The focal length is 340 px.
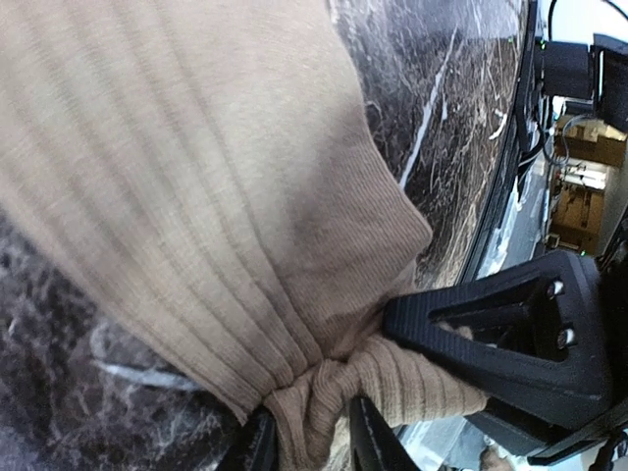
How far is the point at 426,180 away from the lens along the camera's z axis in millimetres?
134

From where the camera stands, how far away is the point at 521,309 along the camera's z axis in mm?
101

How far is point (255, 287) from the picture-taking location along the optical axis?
0.08 meters

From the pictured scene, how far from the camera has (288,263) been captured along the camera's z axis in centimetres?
8.5

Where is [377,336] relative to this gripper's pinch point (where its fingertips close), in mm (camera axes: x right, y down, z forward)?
(22, -20, 17)

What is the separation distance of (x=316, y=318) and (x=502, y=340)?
0.08 meters

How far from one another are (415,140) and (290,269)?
7.2cm

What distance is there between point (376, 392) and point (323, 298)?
0.109 feet

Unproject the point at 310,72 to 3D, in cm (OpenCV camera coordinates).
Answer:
(0.1, -3.9, 7.4)

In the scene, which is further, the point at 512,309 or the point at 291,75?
the point at 512,309

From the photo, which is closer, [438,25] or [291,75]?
[291,75]

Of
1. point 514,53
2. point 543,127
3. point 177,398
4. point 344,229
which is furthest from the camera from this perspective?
point 543,127

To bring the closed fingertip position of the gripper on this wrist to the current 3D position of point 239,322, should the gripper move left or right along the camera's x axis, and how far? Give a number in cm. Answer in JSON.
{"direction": "left", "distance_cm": 1.8}

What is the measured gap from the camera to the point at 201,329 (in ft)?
0.23

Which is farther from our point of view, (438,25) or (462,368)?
(438,25)

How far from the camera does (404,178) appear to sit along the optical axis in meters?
0.12

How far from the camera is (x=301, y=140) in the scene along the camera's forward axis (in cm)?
7.8

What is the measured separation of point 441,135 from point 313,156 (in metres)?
0.08

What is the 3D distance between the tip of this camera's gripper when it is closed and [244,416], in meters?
0.02

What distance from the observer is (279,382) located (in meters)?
0.09

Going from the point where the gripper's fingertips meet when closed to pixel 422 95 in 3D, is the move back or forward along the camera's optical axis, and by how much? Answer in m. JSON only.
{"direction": "forward", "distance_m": 0.024}

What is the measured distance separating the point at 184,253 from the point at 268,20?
53 mm

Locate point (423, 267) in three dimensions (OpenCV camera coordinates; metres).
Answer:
(0.056, 0.015, 0.153)

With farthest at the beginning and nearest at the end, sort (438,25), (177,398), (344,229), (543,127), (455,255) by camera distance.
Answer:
(543,127) → (455,255) → (438,25) → (344,229) → (177,398)

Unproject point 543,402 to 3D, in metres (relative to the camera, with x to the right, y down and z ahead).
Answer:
(0.065, 0.046, 0.068)

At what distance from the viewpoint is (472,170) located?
176mm

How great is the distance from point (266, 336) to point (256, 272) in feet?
0.06
